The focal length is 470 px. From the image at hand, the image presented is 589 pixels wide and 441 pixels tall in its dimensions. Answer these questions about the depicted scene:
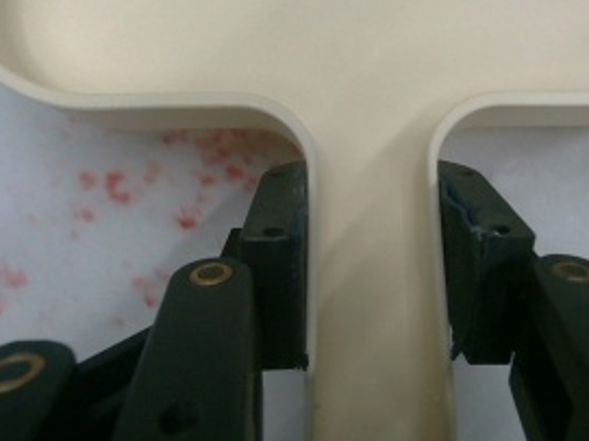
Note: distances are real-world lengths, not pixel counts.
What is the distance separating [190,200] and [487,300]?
7.7 centimetres

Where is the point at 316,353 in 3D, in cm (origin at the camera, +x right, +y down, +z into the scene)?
(0.5, 2.7, 9.4)

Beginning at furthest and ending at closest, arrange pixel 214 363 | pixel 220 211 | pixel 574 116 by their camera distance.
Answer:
1. pixel 220 211
2. pixel 574 116
3. pixel 214 363

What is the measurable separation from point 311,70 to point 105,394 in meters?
0.077

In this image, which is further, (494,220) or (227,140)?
(227,140)

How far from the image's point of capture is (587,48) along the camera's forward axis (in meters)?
0.101

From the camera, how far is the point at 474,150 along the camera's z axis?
10.9 cm

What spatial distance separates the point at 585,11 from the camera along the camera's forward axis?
102 millimetres

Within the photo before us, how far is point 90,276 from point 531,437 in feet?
0.341

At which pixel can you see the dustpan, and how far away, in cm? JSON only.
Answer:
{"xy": [351, 38], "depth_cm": 10.8}

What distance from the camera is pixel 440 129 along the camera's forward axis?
0.091 meters

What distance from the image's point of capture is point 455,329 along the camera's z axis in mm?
83

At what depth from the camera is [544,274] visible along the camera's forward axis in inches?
2.66

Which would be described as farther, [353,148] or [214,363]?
[353,148]

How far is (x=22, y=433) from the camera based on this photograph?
0.050 metres

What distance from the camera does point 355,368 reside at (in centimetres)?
9.4

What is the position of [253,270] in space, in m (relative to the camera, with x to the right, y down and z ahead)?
(-0.006, 0.008, 0.076)
